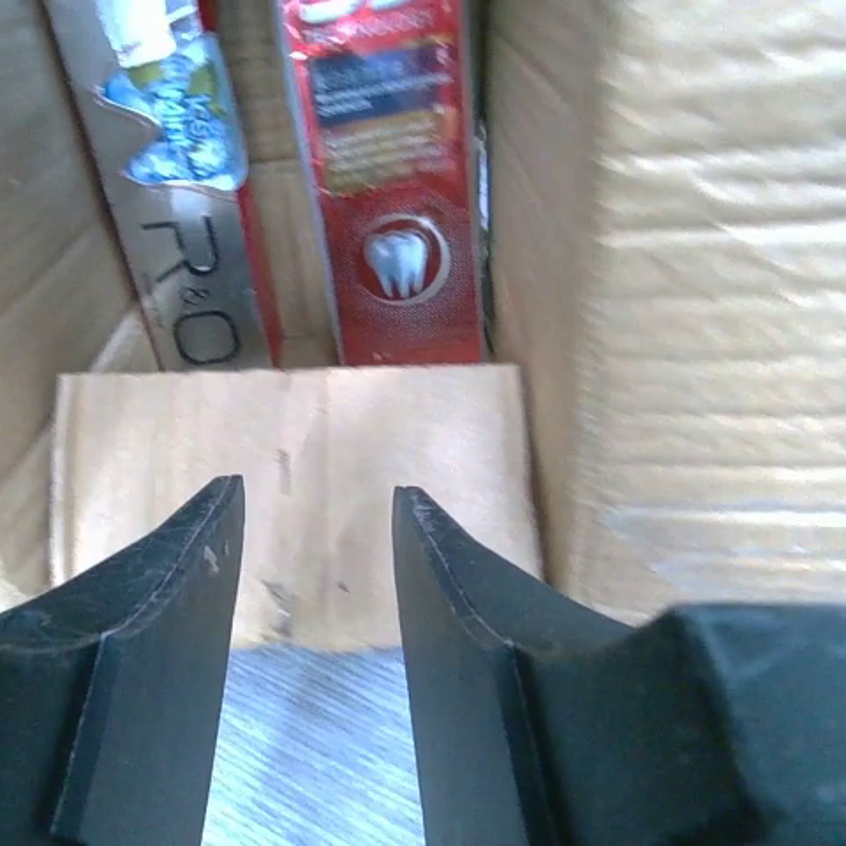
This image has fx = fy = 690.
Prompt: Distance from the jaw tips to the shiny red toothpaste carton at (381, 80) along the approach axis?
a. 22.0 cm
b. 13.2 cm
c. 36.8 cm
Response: b

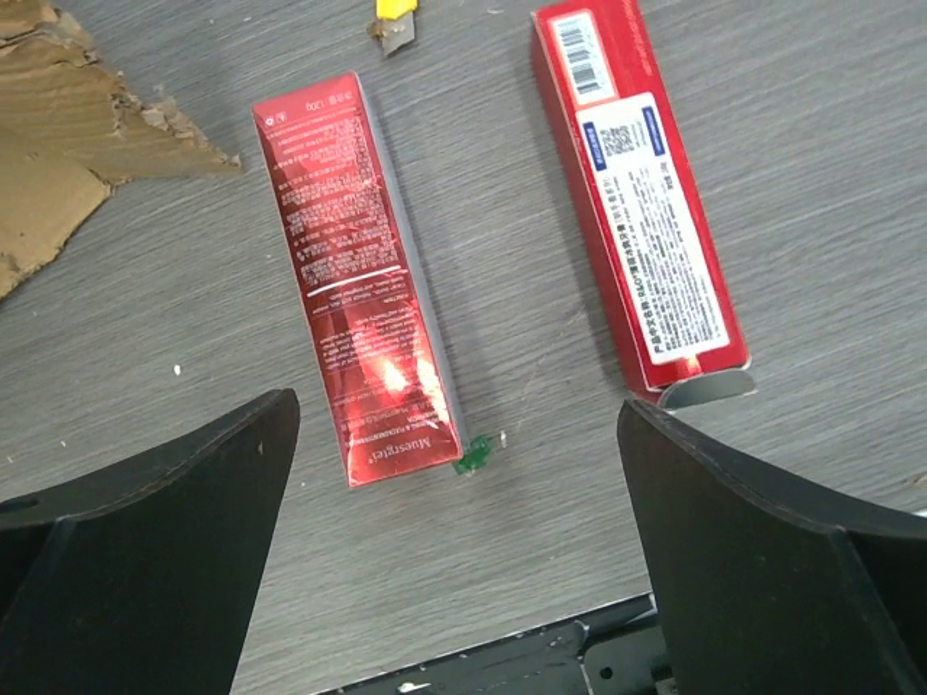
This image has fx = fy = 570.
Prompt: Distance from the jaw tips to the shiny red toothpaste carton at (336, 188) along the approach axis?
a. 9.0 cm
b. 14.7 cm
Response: b

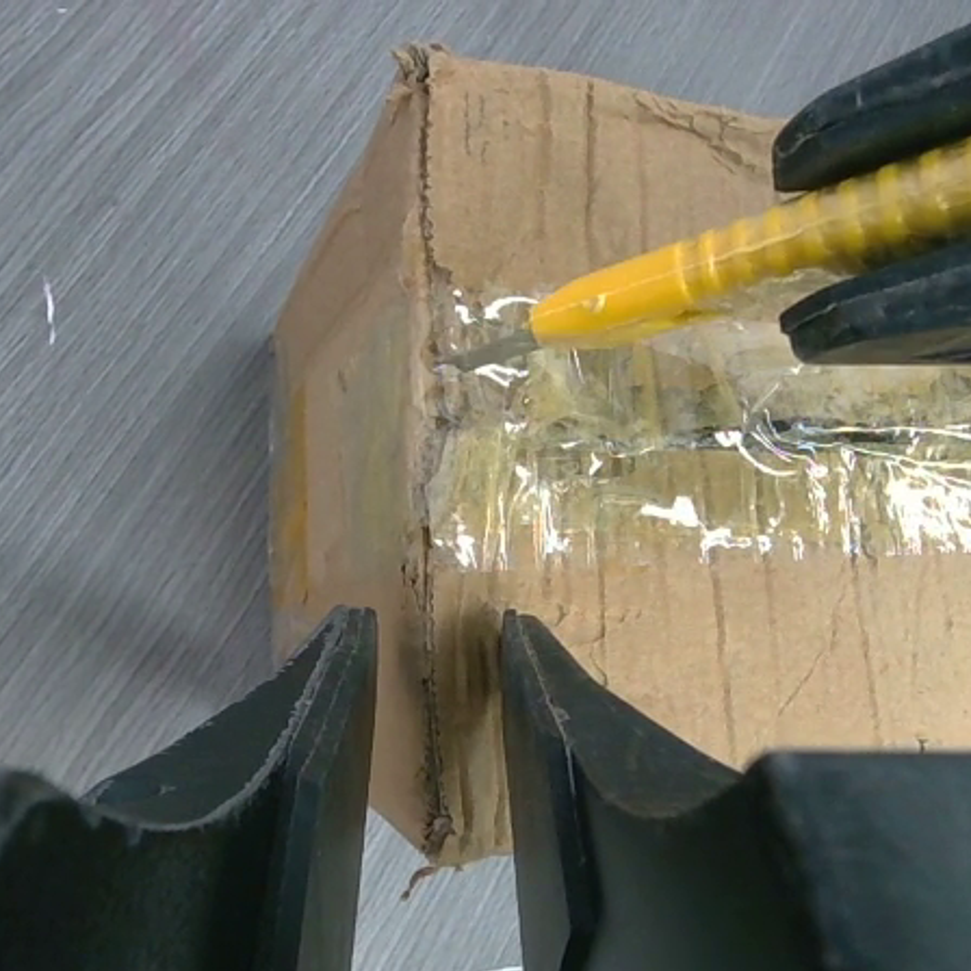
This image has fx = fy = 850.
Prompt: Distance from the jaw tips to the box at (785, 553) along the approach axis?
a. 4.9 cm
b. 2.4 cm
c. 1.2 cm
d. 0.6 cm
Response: b

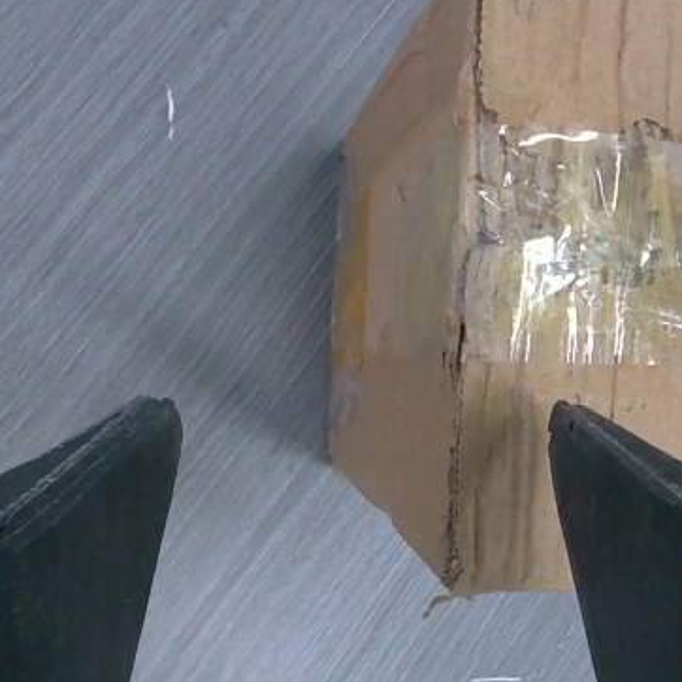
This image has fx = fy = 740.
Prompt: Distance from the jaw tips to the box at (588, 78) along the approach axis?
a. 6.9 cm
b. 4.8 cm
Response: a

